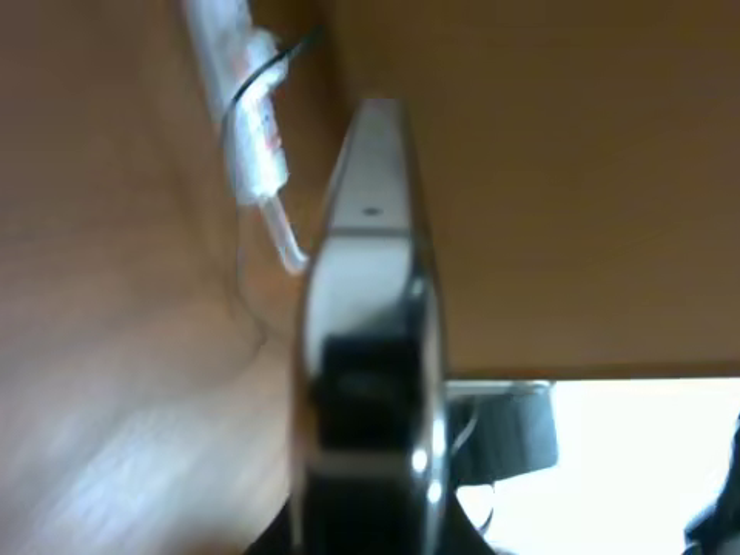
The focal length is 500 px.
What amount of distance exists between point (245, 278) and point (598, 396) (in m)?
2.619

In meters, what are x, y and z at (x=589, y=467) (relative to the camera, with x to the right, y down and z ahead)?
(1.229, 1.064, 2.742)

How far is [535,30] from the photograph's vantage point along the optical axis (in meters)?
0.763

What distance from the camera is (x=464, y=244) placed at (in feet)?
2.896

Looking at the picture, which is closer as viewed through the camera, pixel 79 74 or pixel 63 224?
pixel 63 224

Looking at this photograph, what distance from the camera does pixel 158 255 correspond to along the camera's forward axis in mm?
393

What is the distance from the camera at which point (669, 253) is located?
2.566 feet

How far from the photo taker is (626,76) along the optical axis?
73.7 cm

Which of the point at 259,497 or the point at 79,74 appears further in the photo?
the point at 259,497

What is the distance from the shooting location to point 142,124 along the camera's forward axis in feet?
1.298

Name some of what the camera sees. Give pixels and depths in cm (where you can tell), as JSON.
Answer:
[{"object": "socket", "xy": [258, 142], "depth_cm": 50.8}, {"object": "phone", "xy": [370, 293]}]

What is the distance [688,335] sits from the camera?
80.7 cm

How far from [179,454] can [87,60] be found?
11.56 inches

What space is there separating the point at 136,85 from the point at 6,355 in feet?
0.742

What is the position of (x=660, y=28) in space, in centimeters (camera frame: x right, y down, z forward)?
(42.3, -36.2, 70.8)

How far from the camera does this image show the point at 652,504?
8.819 feet

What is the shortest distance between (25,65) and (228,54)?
200 millimetres

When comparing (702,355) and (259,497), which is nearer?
(259,497)
